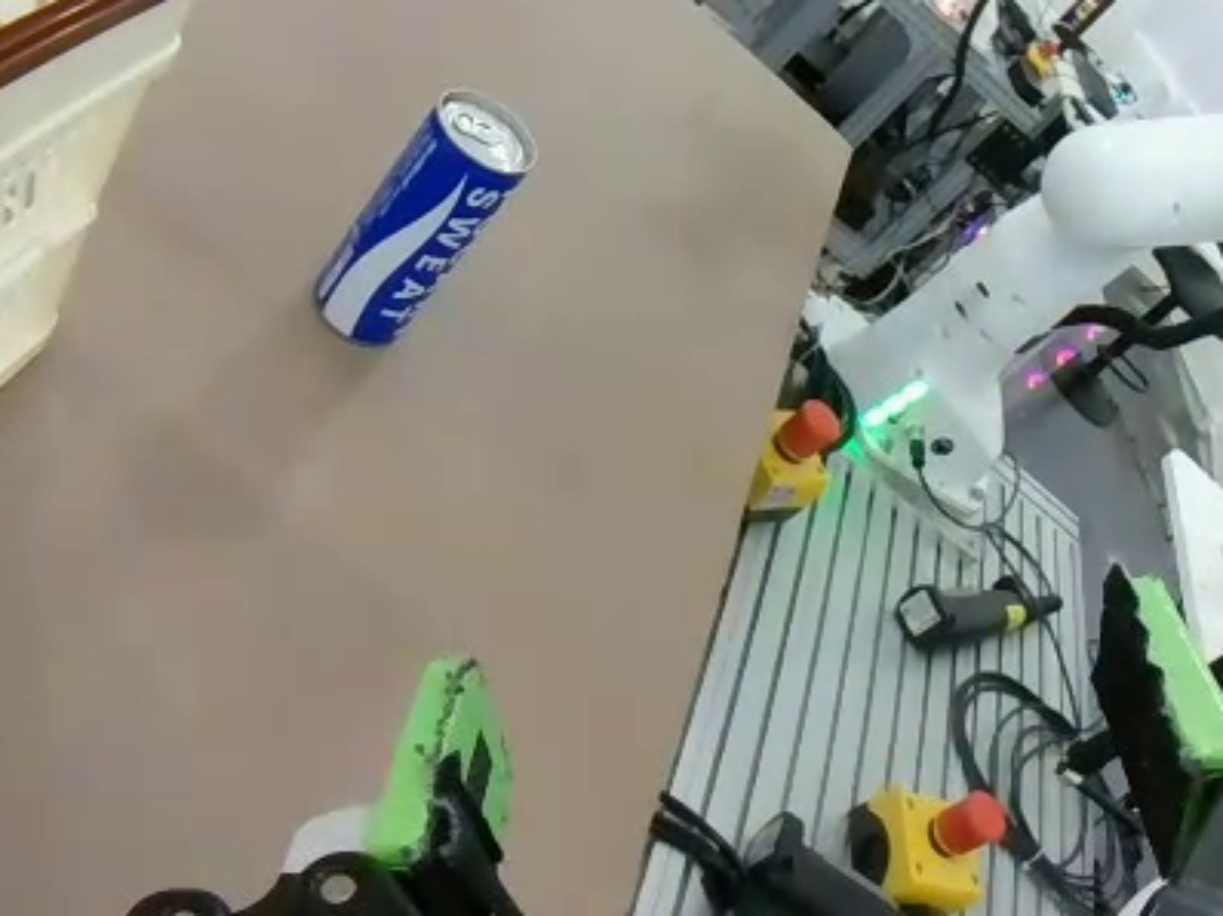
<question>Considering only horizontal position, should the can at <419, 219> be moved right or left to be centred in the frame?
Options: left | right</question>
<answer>right</answer>
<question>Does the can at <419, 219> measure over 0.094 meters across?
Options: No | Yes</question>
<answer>No</answer>
